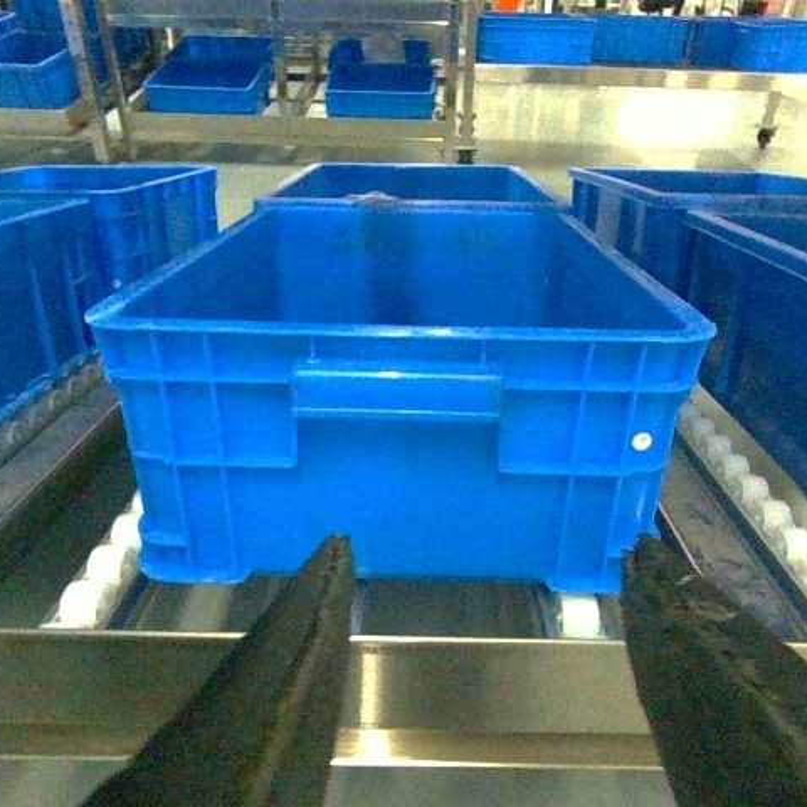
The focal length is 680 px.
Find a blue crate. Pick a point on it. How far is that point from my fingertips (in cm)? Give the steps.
Where the fingertips would meet: at (475, 570), depth ≈ 10.1 cm
Blue crate: at (469, 385), depth ≈ 32.6 cm
Forward = object depth - fingertip depth = 32.6 - 10.1 = 22.5 cm
Right of the fingertips ≈ 1.7 cm
Down from the fingertips ≈ -3.9 cm
Distance = √(forward² + right² + down²) = √(22.5² + 1.7² + (-3.9)²) = 22.9 cm
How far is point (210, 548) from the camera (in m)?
0.390
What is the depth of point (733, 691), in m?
0.070
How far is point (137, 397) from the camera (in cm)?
34.9
